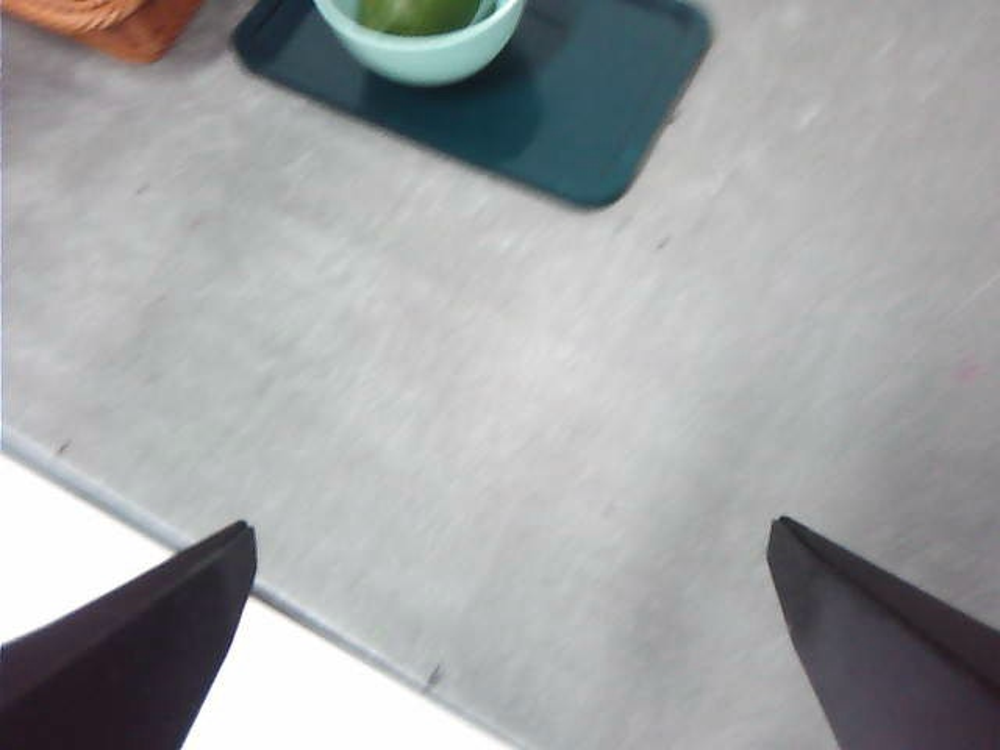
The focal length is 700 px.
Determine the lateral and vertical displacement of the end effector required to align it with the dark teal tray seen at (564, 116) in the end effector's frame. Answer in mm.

30 millimetres right; 63 millimetres up

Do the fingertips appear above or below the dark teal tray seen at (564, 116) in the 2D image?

Below

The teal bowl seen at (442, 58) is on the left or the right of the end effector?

Left

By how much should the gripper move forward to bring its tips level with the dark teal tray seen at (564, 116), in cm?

33.4 centimetres

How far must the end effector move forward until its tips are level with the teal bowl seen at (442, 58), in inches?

12.2 inches

